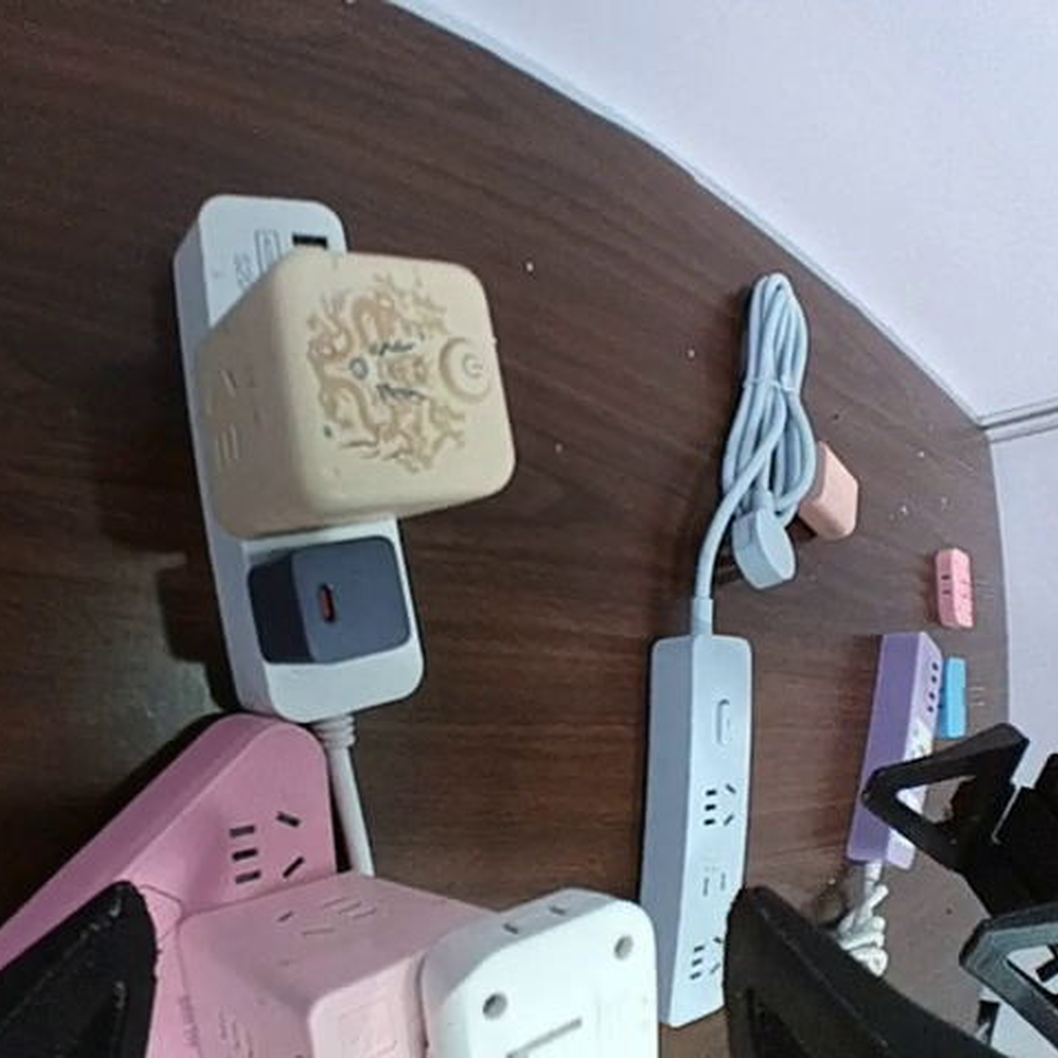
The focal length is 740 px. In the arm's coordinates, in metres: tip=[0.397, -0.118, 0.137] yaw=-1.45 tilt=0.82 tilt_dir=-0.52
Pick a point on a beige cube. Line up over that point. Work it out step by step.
Beige cube: pixel (351, 373)
Where the gripper would land: (230, 823)
Offset right in the picture ~ 0.004 m
Offset up in the picture ~ 0.098 m
Picture right, in the arm's axes = (cos(yaw), sin(yaw)) = (cos(-1.45), sin(-1.45)) = (0.121, -0.993)
Picture up, in the arm's axes = (-sin(yaw), cos(yaw)) = (0.993, 0.121)
Move = offset right * picture right + offset up * picture up = 0.004 * (0.121, -0.993) + 0.098 * (0.993, 0.121) = (0.098, 0.008) m
New position = tip + move = (0.397, -0.118) + (0.098, 0.008) = (0.495, -0.110) m
Length of the move = sqrt(0.098**2 + 0.008**2) = 0.098 m
Lined up before moving (within 0.02 m)? 0.098 >= 0.02, so no
